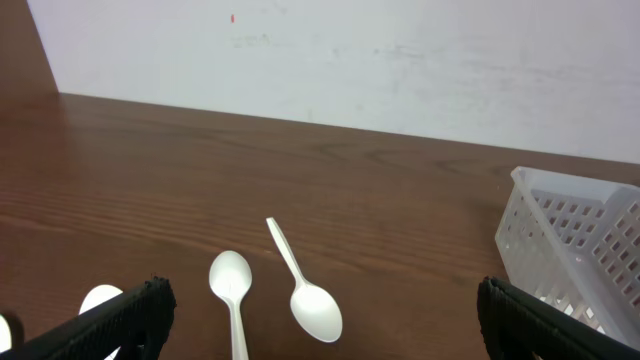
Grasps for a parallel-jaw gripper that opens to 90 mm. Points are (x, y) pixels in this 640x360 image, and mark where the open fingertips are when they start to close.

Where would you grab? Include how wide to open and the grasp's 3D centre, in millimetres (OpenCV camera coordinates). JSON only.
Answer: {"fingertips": [[279, 323], [337, 295]], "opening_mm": 58, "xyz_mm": [-11, 109, 276]}

